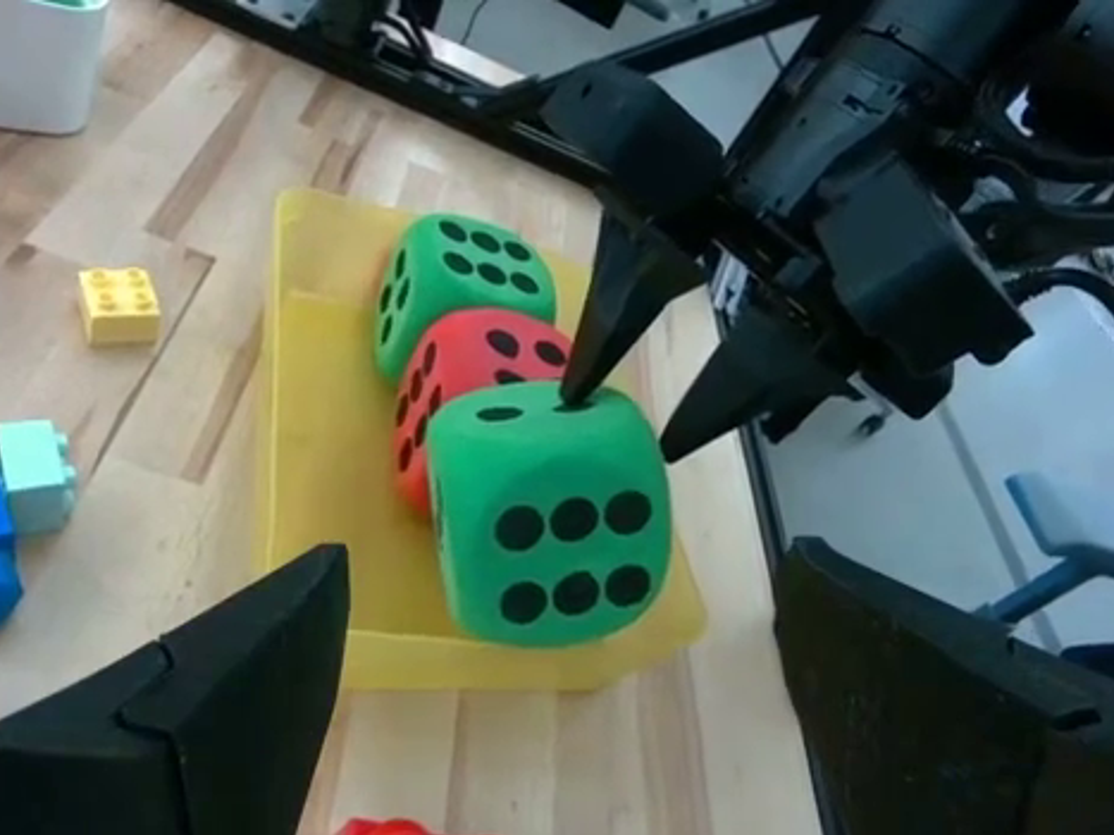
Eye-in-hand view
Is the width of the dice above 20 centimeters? no
